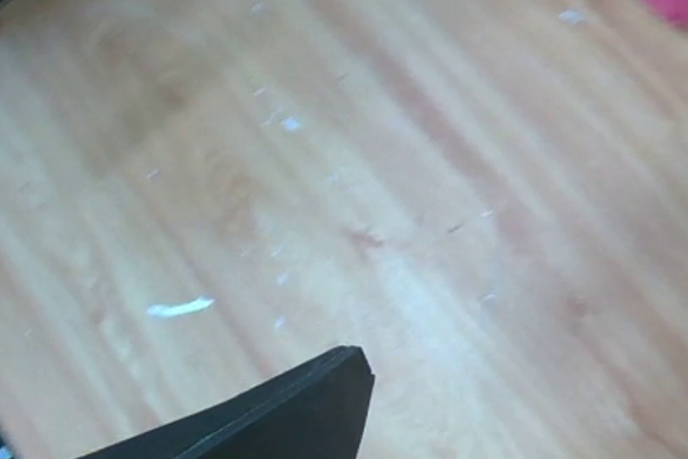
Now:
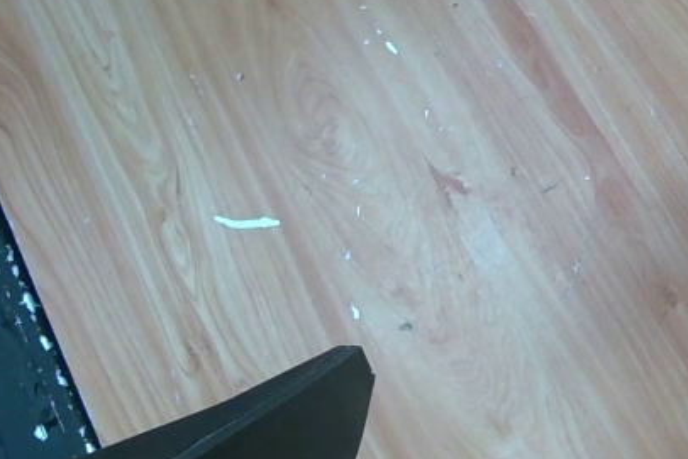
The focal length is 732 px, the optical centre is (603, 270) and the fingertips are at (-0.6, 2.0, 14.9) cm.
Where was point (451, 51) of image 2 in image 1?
[345, 118]
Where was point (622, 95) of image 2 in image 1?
[507, 133]
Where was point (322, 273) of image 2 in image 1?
[258, 343]
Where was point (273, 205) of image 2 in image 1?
[203, 287]
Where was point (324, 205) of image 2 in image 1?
[251, 279]
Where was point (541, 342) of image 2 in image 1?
[468, 370]
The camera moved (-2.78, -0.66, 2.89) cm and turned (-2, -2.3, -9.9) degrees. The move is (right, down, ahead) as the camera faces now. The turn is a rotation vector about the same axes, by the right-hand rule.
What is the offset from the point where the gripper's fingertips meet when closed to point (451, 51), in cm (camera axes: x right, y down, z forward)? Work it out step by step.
Same point in image 1: (345, 118)
Lens distortion: small
With the camera's turn undone = (345, 118) rotated by (2, 2.3, 9.9) degrees = (407, 54)
Parallax in x = 407 − 451 = -44 px
Pixels from centre = 407 − 603 = -196 px
Depth = (focal length × move right − pixels from centre × move ahead) ÷ parallax = (732 × (-2.78) − (-196) × 2.89) ÷ (-44) = (-2034.96 − (-566.44)) ÷ (-44) = -1468.52 ÷ (-44) = 33.4 cm
Right of the camera = (x − centre x) × depth ÷ focal length = (451 − 603) × 33.4 ÷ 732 = -6.9 cm
Down from the camera = (y − centre y) × depth ÷ focal length = (51 − 270) × 33.4 ÷ 732 = -10.0 cm
From the fingertips = (right, down, depth) − fingertips = (-6.9, -10.0, 33.4) − (-0.6, 2.0, 14.9) = (-6.3, -12.0, 18.5) cm
If I closed now, would that point be between the fingertips? no
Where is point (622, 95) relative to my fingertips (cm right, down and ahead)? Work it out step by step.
Same point in image 1: (507, 133)
Lens distortion: small
With the camera's turn undone = (507, 133) rotated by (2, 2.3, 9.9) degrees = (563, 95)
Parallax in x = 563 − 622 = -59 px
Pixels from centre = 563 − 603 = -40 px
Depth = (focal length × move right − pixels from centre × move ahead) ÷ parallax = (732 × (-2.78) − (-40) × 2.89) ÷ (-59) = (-2034.96 − (-115.6)) ÷ (-59) = -1919.36 ÷ (-59) = 32.5 cm
Right of the camera = (x − centre x) × depth ÷ focal length = (622 − 603) × 32.5 ÷ 732 = 0.8 cm
Down from the camera = (y − centre y) × depth ÷ focal length = (95 − 270) × 32.5 ÷ 732 = -7.8 cm
From the fingertips = (right, down, depth) − fingertips = (0.8, -7.8, 32.5) − (-0.6, 2.0, 14.9) = (1.4, -9.8, 17.6) cm
If I closed now, would that point be between the fingertips? no
